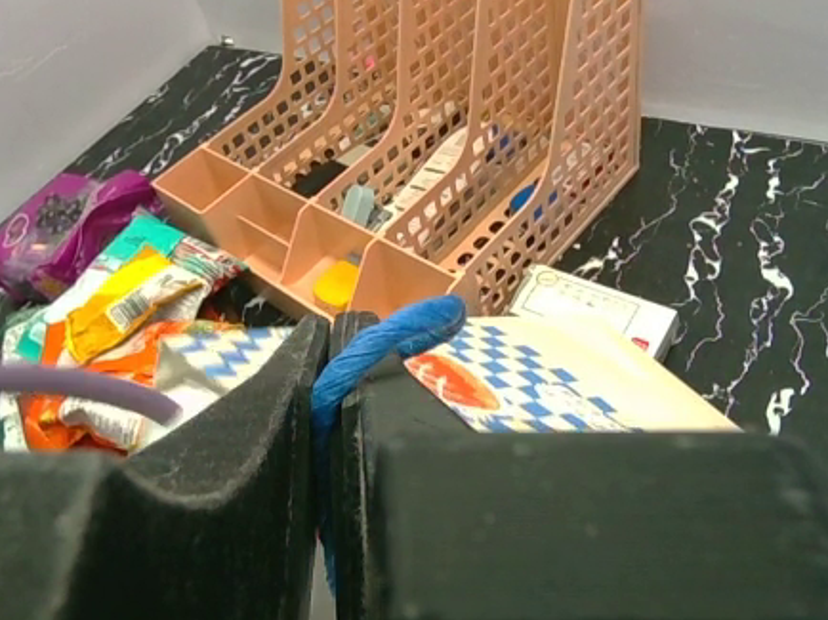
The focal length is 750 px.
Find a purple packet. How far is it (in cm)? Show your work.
Position in the image: (37, 254)
Endpoints: (0, 287), (126, 172)
Size in the image = sqrt((126 - 0)^2 + (287 - 172)^2) = 171 px
Physical size: about 16.3 cm
Distance = focal length * physical size / size in the image = 750 * 16.3 / 171 = 71.5 cm
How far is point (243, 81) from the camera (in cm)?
97.8
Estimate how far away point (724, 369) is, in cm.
54.2
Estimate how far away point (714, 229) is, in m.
0.635
